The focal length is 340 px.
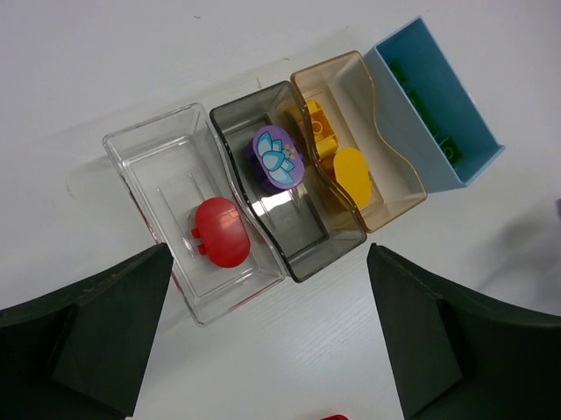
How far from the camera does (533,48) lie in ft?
1.666

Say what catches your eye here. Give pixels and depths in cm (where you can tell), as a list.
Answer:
- tan bin [390,188]: 40.1 cm
- smoky grey bin [302,262]: 32.7 cm
- clear bin [131,162]
- light blue bin [416,136]: 35.3 cm

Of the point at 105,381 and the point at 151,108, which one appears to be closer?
the point at 105,381

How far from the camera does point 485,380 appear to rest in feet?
0.214

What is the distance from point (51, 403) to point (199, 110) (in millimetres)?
240

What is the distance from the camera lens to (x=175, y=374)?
30.7 cm

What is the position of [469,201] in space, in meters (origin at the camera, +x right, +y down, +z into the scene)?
(0.238, -0.011, 0.437)

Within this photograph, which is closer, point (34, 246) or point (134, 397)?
point (134, 397)

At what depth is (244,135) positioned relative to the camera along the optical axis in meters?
0.351

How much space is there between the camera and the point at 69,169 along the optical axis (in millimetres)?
297

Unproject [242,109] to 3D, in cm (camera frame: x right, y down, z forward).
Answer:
(-3.8, -9.2, 31.3)

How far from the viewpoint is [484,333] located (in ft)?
0.213

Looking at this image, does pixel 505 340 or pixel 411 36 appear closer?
pixel 505 340

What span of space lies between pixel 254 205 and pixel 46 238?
18.3cm

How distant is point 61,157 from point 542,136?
605mm

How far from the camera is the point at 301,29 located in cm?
38.5

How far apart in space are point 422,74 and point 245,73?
0.653 ft

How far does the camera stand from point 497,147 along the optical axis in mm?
370
